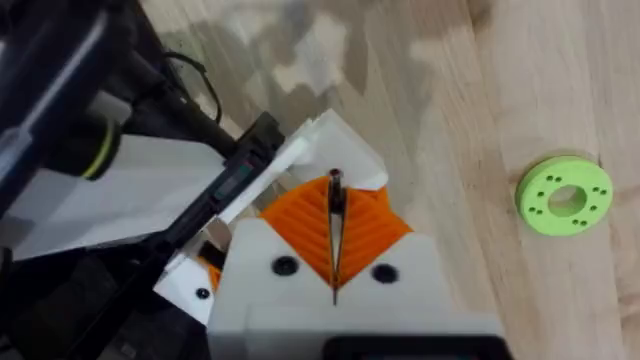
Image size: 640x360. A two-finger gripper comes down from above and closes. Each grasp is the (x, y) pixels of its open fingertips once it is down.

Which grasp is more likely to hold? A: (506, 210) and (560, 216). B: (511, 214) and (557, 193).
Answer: B

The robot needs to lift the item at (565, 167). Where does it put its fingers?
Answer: [[518, 226], [559, 192]]

